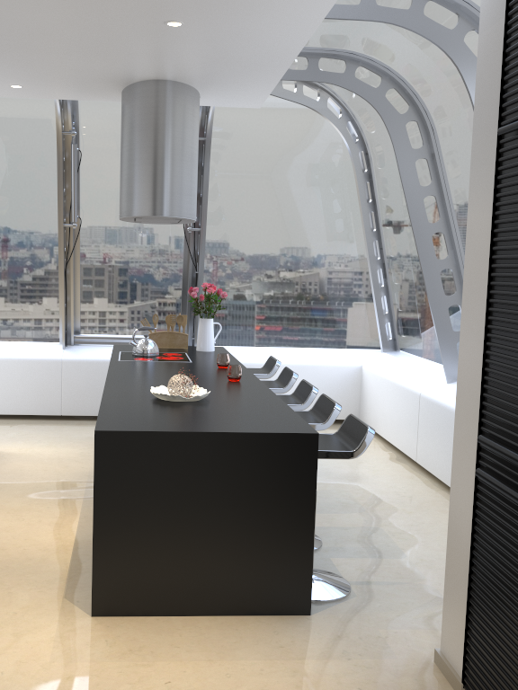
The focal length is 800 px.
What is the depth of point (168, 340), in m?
7.10
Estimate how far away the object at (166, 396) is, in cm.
445.0
